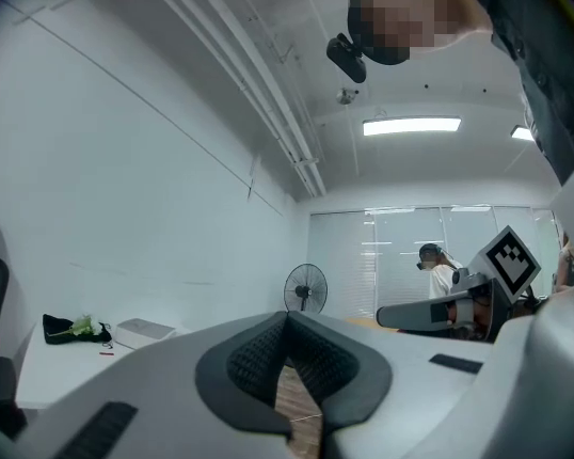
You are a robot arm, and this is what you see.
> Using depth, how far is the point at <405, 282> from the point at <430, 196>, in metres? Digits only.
1.47
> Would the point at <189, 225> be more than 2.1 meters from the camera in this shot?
No
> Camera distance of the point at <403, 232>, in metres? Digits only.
2.19
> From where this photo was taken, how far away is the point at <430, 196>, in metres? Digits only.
2.14
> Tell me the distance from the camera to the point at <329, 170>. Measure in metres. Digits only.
2.95
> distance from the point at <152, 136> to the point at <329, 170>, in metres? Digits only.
2.79
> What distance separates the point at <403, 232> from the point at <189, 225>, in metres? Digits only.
2.76
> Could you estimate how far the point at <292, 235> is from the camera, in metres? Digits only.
2.81
